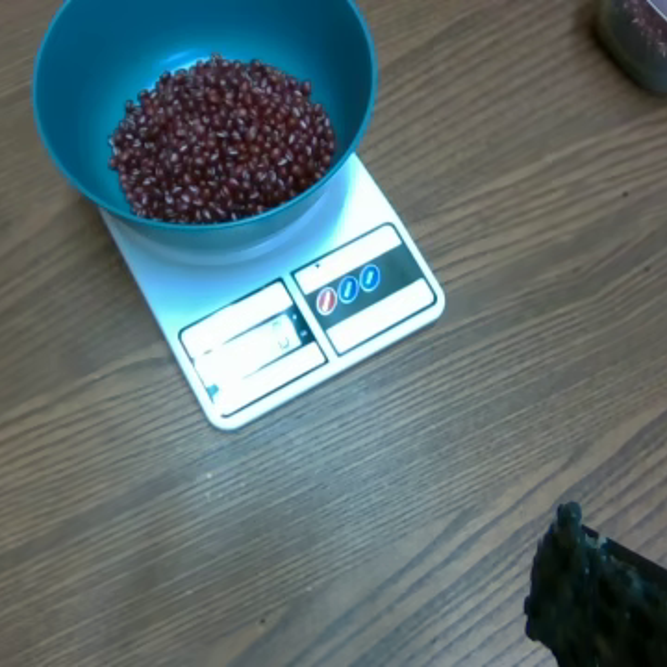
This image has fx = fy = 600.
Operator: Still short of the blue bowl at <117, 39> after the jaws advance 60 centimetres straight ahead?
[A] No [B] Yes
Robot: A
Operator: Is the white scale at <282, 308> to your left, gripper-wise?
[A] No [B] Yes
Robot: A
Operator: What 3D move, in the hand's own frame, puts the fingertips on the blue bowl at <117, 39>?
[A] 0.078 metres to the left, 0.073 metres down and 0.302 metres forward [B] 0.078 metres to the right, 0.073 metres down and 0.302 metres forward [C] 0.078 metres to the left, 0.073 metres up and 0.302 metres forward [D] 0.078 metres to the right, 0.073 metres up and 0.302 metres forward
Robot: C
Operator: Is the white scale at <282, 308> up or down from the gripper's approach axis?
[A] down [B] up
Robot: A
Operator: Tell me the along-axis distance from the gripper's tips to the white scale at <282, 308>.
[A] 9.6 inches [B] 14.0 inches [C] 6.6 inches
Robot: A
